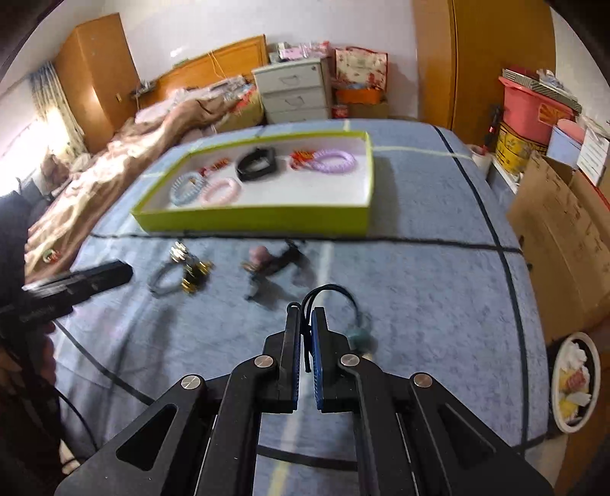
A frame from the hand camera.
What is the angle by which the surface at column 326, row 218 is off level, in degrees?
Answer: 90 degrees
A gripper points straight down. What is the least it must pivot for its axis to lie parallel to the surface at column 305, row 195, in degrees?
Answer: 89 degrees
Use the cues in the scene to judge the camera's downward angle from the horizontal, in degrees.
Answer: 48 degrees
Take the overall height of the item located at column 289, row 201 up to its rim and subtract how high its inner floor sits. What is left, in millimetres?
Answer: 31mm
